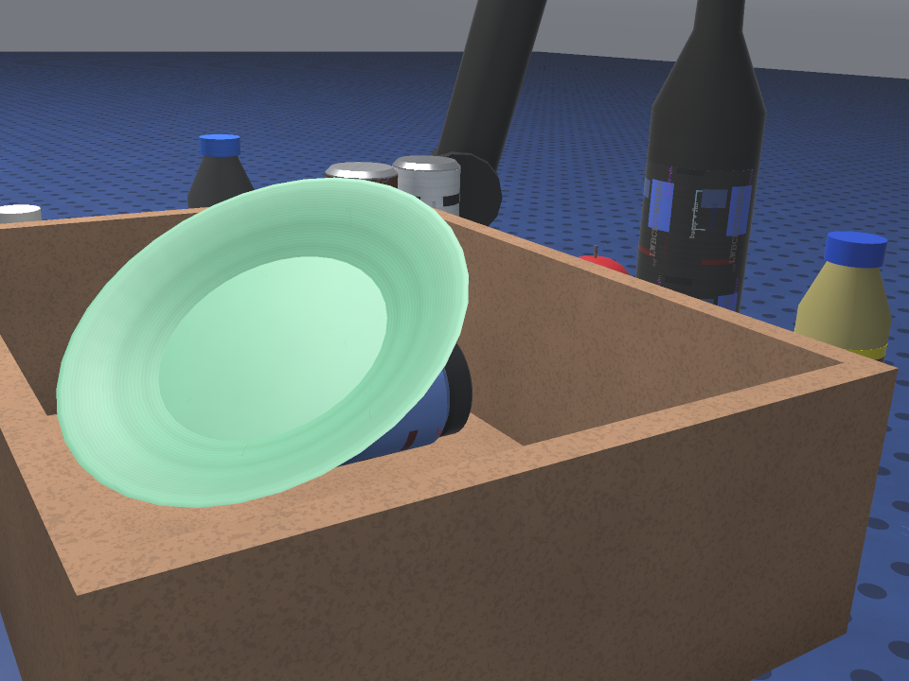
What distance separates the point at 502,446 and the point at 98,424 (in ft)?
0.735

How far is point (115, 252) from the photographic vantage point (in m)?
0.575

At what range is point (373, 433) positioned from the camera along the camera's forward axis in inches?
16.26

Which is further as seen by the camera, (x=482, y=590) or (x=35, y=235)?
(x=35, y=235)

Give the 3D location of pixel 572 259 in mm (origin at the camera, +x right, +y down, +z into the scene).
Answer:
(63, -43, 511)

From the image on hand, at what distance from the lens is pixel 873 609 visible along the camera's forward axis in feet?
1.382

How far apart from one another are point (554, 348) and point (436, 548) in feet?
0.891

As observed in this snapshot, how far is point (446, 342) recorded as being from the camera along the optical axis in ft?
1.438

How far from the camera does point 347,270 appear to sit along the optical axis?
0.512 metres

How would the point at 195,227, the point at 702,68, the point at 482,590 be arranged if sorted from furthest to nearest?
the point at 702,68
the point at 195,227
the point at 482,590

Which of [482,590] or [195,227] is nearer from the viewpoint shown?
[482,590]

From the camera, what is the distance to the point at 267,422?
45.4 centimetres

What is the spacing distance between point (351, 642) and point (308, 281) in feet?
0.937

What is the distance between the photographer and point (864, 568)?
17.81 inches

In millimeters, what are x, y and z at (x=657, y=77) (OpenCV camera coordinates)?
(887, -1152, 4174)

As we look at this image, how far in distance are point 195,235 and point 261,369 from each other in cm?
11.0

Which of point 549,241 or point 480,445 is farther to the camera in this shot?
point 549,241

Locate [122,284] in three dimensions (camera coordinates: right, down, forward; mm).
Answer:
(-182, -31, 525)

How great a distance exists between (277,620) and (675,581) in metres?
0.149

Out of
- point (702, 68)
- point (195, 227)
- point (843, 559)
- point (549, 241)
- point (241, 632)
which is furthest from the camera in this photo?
point (549, 241)

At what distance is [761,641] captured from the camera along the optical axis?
369mm

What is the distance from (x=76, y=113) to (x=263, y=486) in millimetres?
1994

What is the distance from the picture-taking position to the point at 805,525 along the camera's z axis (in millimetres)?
362
